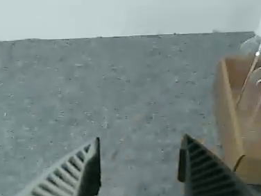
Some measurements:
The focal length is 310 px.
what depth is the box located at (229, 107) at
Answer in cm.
33.1
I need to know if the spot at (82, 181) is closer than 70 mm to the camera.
no
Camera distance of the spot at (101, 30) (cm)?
53.0
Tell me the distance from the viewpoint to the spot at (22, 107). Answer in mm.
388
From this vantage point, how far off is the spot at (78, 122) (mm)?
374
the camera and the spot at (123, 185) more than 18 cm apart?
yes
